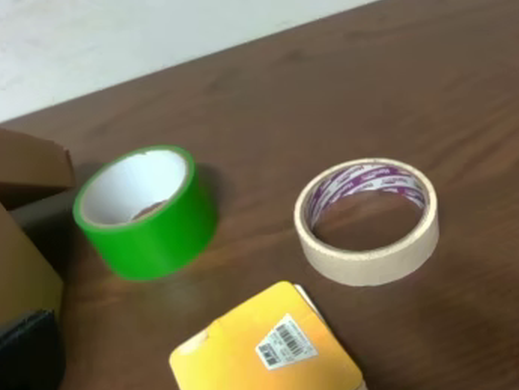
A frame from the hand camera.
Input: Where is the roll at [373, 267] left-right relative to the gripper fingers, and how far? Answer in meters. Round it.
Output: right 0.05 m
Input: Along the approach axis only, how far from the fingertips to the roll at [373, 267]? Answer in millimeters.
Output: 157 mm
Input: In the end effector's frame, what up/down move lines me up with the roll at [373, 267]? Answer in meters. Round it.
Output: down 0.10 m
